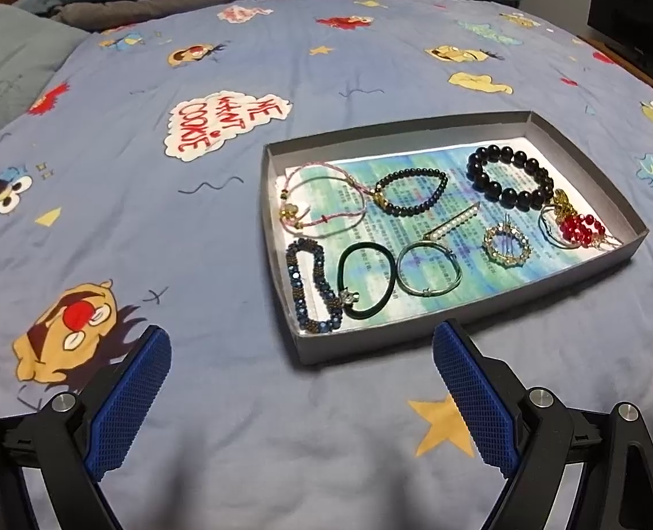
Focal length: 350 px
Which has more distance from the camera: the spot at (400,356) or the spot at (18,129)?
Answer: The spot at (18,129).
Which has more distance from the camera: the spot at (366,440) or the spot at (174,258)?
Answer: The spot at (174,258).
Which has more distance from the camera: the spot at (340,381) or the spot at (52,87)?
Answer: The spot at (52,87).
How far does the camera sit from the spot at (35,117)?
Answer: 39.7 cm.
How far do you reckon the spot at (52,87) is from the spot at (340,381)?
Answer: 73.7 cm.
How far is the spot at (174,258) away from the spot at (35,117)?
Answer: 45.7 cm.
